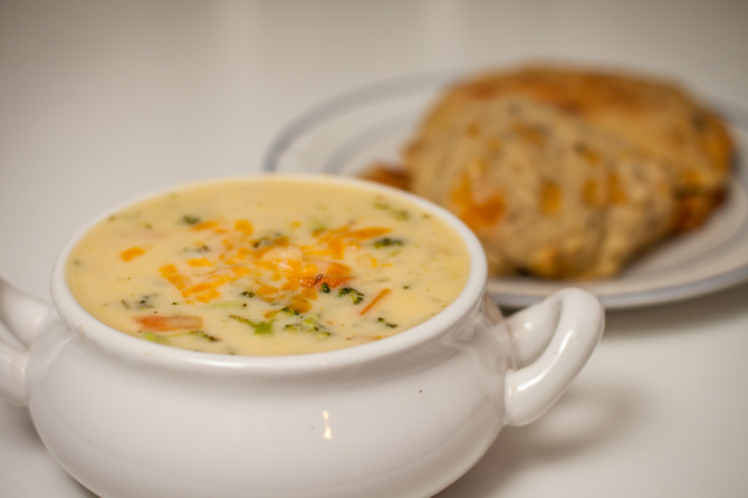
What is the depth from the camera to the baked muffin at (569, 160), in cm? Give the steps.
Edge pixels: (405, 166), (733, 166)
True size parallel to the image plane ≈ 11.5 cm
Apparent size = 733 - 405 = 328 px
Focal length ≈ 1450 px
Depth = focal length * true size / apparent size = 1450 * 11.5 / 328 = 50.8 cm
